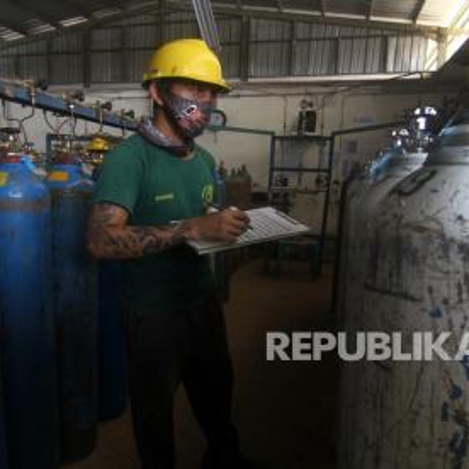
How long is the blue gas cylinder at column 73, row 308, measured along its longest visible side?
About 4.1 ft.
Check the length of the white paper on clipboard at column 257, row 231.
About 1.1 ft.
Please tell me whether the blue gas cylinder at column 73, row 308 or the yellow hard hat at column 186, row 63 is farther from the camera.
The blue gas cylinder.
